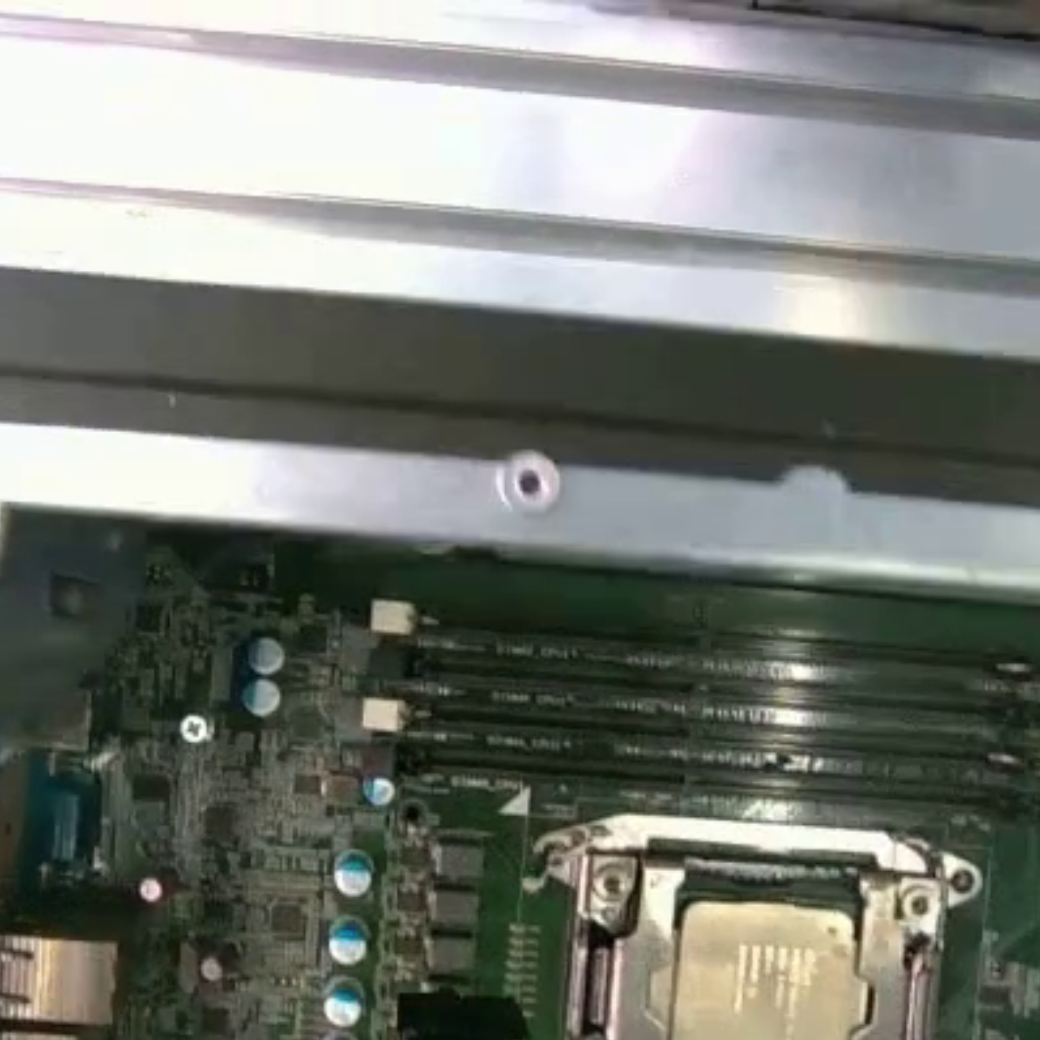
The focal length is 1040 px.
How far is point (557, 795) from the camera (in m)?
0.236
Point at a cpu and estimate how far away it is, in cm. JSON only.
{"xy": [764, 1004], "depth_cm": 23.0}
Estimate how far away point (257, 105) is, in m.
0.249
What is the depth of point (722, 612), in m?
0.235
